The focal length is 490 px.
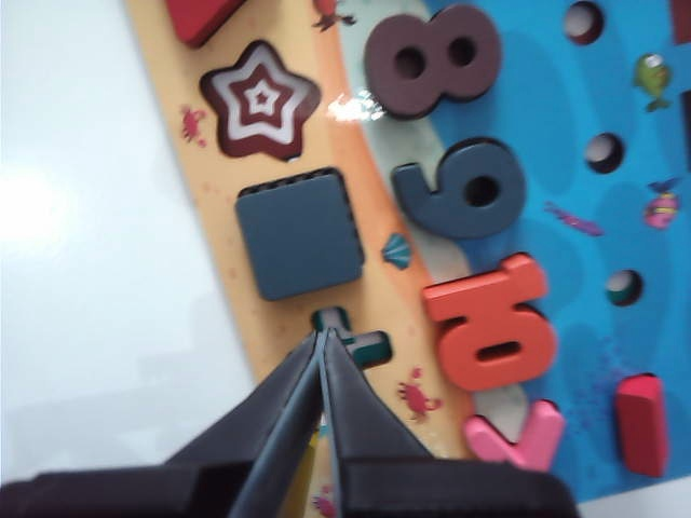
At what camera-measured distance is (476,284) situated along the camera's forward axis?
0.153 meters

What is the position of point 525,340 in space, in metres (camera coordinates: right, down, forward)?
(0.055, 0.026, 0.157)

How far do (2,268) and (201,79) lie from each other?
7.9cm

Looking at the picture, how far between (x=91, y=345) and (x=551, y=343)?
0.143 metres

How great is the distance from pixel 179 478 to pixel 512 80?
135mm

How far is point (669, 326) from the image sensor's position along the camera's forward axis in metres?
0.165

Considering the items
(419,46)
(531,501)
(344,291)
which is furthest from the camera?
(344,291)

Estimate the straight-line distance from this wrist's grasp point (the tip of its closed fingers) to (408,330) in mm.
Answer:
37

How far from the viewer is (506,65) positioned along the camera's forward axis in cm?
14.5

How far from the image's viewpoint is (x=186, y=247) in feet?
0.501

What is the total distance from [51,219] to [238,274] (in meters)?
0.055

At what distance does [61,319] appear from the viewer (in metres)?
0.147

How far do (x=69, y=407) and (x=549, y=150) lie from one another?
6.55 inches

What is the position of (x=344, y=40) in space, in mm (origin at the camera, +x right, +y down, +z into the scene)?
(-2, -63, 142)

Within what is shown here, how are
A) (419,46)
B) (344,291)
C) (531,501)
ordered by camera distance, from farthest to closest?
(344,291) → (419,46) → (531,501)

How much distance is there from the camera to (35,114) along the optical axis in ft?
0.456

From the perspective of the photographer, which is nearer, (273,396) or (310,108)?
(273,396)

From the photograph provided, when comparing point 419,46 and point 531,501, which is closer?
point 531,501

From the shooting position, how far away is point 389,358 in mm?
165

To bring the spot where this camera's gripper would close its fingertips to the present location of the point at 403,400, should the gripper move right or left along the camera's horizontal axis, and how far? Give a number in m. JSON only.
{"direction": "right", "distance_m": 0.026}

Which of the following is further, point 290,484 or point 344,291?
point 344,291

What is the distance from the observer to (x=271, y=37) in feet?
0.465

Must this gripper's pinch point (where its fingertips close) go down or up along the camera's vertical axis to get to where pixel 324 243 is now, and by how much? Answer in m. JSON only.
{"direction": "up", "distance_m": 0.029}

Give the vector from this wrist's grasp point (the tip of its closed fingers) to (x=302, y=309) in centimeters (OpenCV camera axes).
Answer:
(-0.8, -0.8, 2.3)

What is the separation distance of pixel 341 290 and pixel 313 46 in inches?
2.91

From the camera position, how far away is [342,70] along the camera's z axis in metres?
0.144

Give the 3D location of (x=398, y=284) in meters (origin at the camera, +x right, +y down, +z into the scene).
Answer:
(0.015, 0.008, 0.159)
